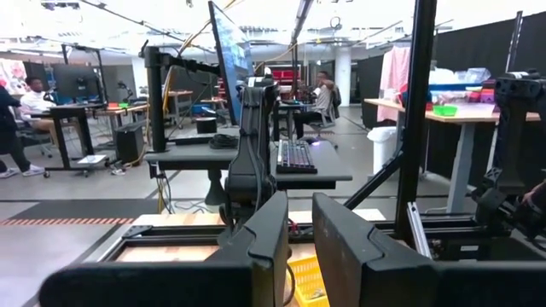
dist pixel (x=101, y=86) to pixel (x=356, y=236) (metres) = 4.82
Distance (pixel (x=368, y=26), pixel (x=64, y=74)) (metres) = 4.80
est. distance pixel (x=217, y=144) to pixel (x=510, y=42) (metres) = 2.71
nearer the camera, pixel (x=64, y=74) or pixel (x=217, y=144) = pixel (x=217, y=144)
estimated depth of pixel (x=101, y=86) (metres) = 4.02
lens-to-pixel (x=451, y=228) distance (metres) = 0.73
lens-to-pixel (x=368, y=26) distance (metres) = 4.86
